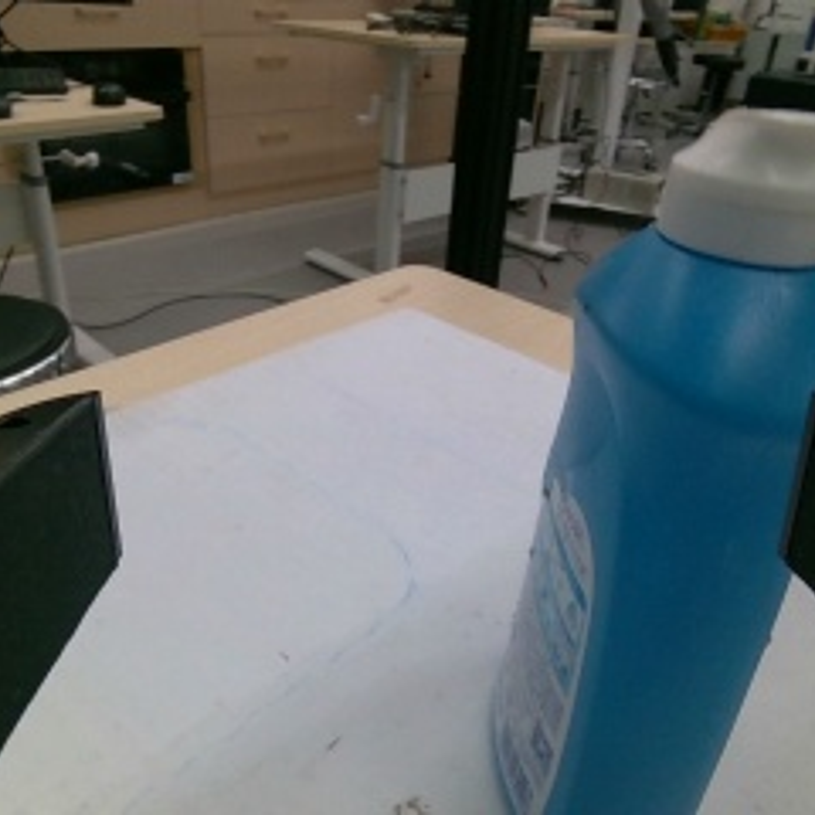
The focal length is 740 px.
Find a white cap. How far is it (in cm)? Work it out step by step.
Position in the image: (762, 185)
Opposite edges: (752, 263), (768, 111)
Size in the image = sqrt((768 - 752)**2 + (263 - 111)**2) = 153 px
Actual size ~ 2.6 cm
Depth = focal length * actual size / size in the image = 740 * 2.6 / 153 = 12.6 cm
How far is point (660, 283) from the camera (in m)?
0.140
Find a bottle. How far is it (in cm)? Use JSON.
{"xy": [714, 314], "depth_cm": 13.2}
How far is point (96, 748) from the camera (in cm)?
22.6
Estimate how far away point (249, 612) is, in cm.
27.9
